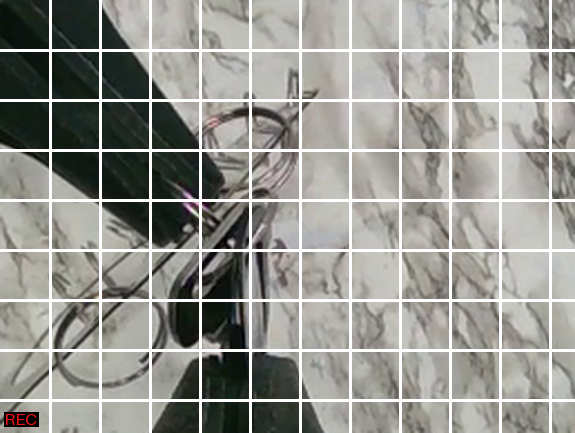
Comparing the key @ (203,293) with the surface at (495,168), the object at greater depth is the surface at (495,168).
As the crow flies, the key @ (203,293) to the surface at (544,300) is 388 millimeters.
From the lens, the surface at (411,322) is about 468 millimeters away.
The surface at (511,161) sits 491 millimeters from the camera.
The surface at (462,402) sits 469 millimeters from the camera.
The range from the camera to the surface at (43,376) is 424 millimeters.
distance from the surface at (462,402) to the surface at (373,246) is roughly 98 millimeters
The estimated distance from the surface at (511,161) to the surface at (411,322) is 108 millimeters.
